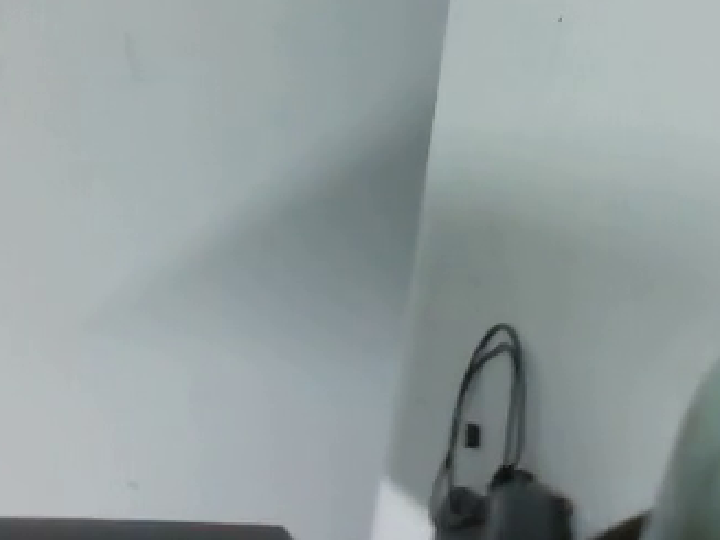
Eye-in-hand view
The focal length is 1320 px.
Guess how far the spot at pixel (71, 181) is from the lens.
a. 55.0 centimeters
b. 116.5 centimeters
b.

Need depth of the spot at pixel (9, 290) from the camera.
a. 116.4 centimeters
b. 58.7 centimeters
a.

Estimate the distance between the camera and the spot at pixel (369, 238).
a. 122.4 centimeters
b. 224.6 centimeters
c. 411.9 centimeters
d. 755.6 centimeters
a.

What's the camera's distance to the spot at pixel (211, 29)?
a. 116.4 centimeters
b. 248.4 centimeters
a.

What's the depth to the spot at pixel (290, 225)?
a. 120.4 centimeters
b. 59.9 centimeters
a.

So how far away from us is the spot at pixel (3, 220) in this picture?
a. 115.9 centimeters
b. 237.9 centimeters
a.

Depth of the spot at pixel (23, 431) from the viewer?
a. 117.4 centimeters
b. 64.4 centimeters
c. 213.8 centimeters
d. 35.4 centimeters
a.

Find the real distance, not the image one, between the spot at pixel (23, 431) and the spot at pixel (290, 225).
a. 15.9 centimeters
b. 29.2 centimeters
b.

